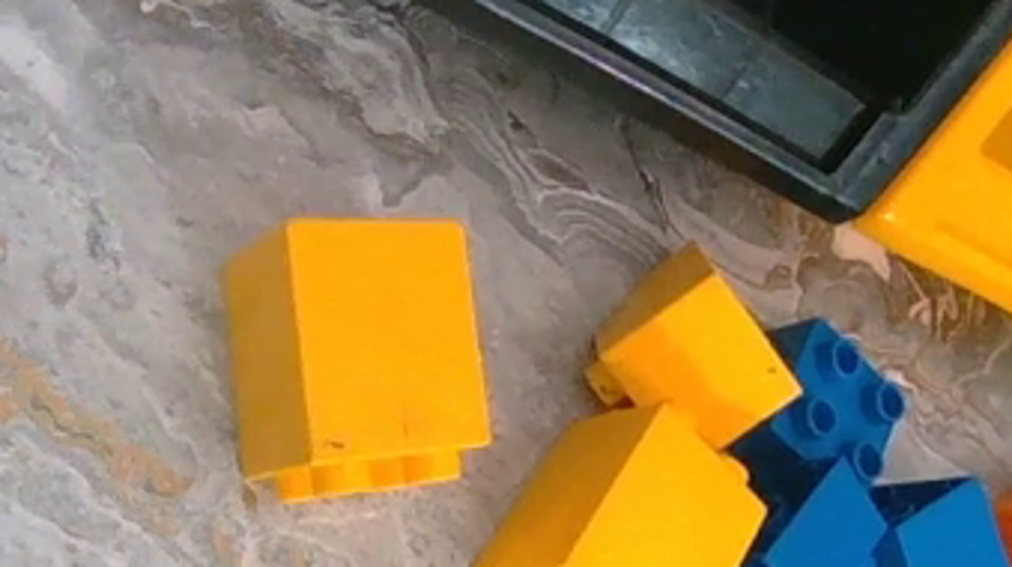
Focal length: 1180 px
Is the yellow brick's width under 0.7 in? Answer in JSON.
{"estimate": false}

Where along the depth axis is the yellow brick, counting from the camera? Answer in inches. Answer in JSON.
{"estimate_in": 7}

